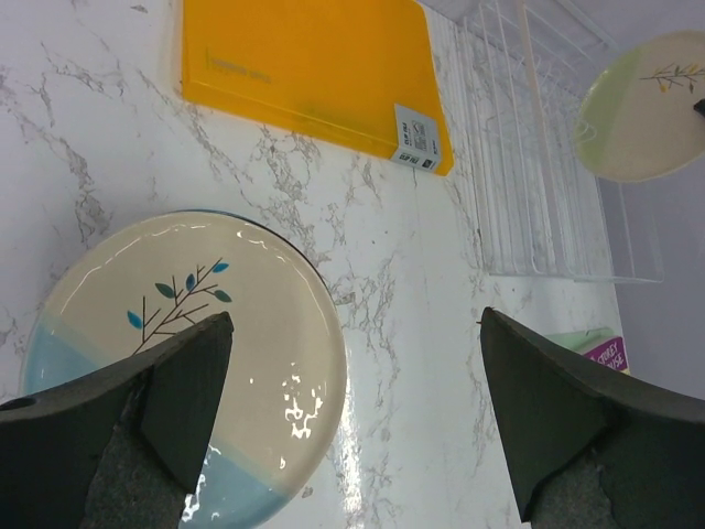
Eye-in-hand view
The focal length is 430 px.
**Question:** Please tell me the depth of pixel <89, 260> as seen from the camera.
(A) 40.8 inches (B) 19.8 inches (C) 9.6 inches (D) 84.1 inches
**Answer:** C

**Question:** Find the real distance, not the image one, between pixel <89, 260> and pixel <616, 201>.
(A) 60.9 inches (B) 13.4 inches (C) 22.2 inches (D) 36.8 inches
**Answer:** D

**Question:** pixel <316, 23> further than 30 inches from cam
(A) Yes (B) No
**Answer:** B

